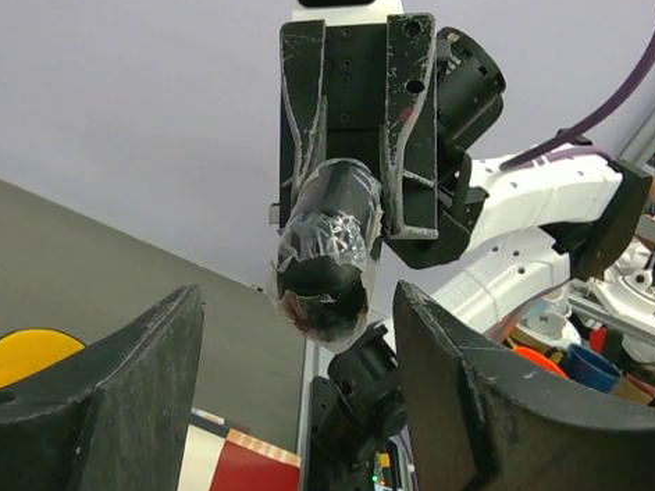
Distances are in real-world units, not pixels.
Pixel (x=310, y=264) lies at a distance from pixel (x=9, y=67) of about seventy-seven centimetres.
The range from the camera to pixel (x=143, y=335) is ten centimetres.
Along the camera's viewing axis, pixel (x=255, y=262) is eighty-five centimetres out.
From the camera's viewpoint, the closer of pixel (x=9, y=67) and pixel (x=166, y=369) is pixel (x=166, y=369).
Checking pixel (x=333, y=477) against pixel (x=167, y=348), the one with less depth is pixel (x=167, y=348).
From the lens, pixel (x=310, y=264) is about fourteen centimetres away.
